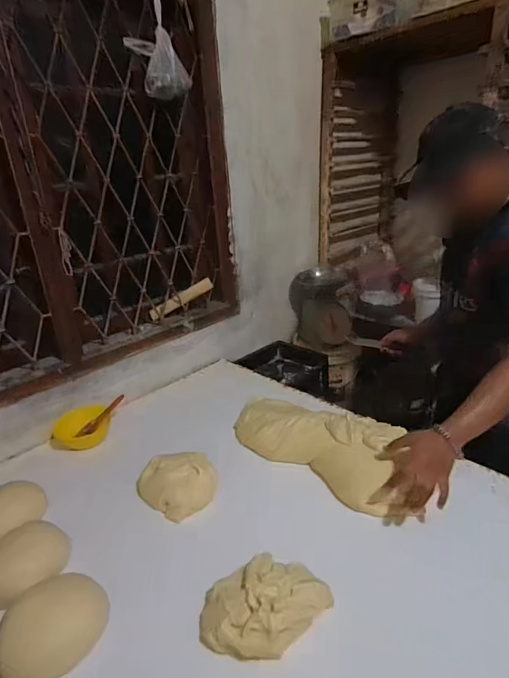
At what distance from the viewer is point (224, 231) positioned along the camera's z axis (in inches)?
58.90

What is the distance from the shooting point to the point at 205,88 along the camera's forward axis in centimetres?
130.5

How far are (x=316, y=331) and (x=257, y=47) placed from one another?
1.092m

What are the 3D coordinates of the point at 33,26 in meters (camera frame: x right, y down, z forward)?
(-0.545, -0.769, 0.985)

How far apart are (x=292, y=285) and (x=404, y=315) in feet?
1.780

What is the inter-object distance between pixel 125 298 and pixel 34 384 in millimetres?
374

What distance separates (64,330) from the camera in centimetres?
120.9

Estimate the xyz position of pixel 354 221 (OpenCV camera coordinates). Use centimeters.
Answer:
(51.4, -60.8, 208.7)

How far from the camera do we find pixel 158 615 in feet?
2.427

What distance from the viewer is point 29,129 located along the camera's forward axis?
3.306 ft

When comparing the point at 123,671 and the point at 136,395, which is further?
the point at 136,395

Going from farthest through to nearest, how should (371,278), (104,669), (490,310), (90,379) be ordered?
(371,278) → (90,379) → (490,310) → (104,669)

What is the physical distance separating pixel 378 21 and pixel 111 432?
1.678 meters

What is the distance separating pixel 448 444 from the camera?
802 millimetres

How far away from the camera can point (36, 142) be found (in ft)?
3.358

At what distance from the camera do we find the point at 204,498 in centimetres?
90.0

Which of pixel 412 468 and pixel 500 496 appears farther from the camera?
pixel 500 496

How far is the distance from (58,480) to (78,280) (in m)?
0.571

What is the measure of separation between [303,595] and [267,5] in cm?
169.8

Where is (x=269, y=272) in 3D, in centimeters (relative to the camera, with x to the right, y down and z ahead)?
(6.4, -28.3, 171.9)

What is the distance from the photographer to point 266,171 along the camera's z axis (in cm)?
154.6

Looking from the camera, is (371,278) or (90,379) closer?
(90,379)

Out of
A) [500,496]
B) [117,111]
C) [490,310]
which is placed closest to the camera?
[500,496]
